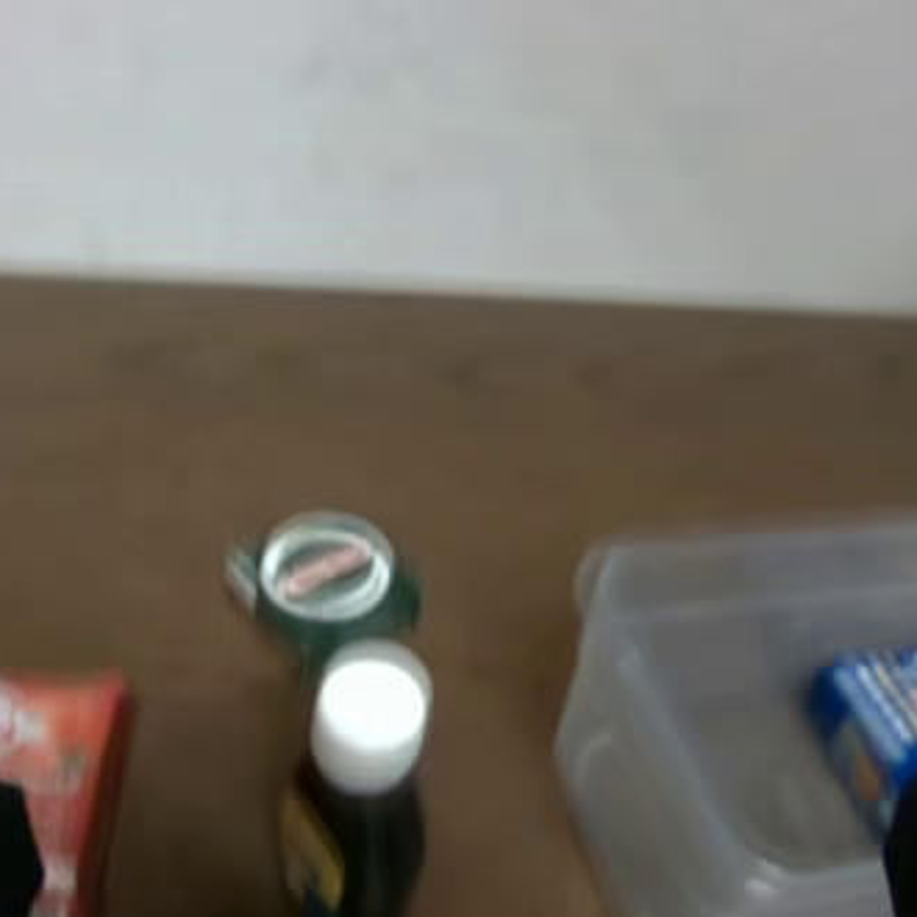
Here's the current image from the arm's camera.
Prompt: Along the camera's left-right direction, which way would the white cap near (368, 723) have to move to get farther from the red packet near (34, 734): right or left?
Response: Right.

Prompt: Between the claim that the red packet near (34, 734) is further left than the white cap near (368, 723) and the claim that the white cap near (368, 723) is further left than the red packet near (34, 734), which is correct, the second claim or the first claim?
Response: The first claim.

